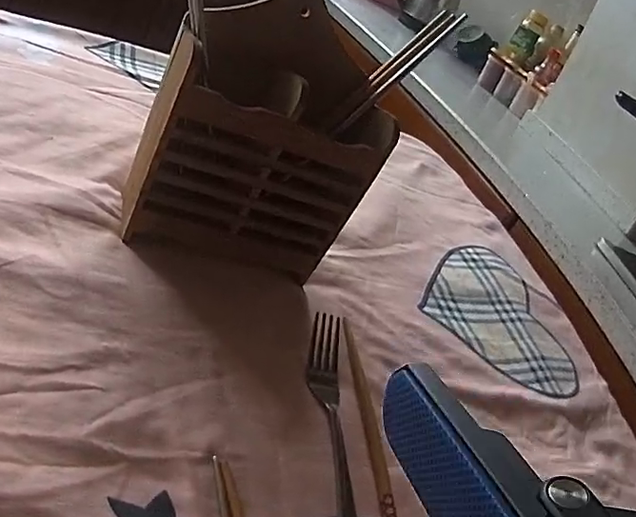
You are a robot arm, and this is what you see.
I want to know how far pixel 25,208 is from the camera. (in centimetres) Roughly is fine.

That's 33 cm.

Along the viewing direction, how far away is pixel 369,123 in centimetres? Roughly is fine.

Maybe 39 cm.

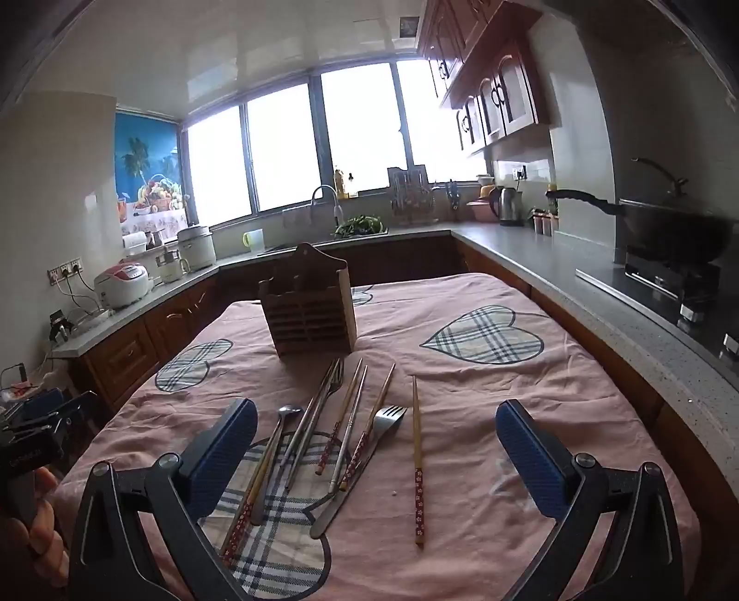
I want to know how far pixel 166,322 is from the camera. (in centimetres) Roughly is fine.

That's 110 cm.

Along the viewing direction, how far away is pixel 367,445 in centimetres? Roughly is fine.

Maybe 27 cm.

